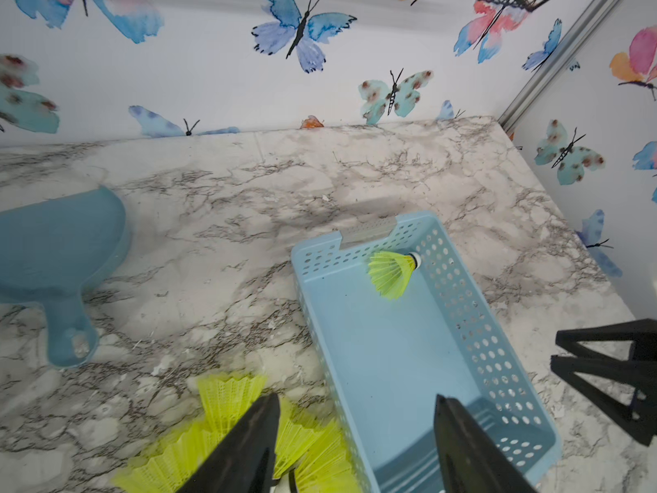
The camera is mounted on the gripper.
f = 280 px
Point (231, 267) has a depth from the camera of 37.2 cm.
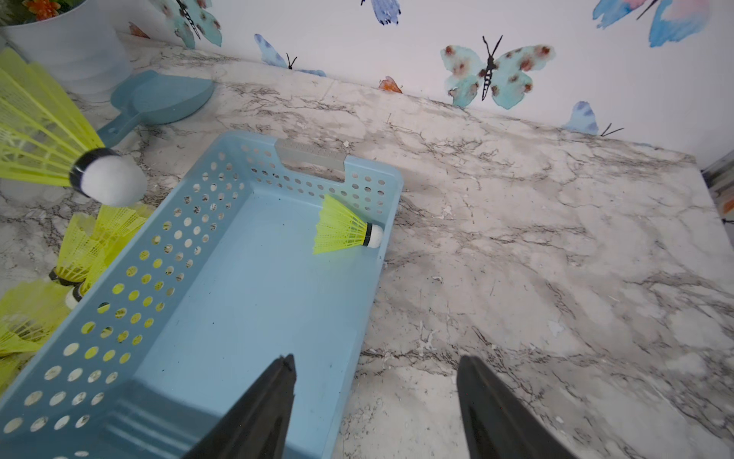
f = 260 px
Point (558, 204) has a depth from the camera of 34.4 cm.
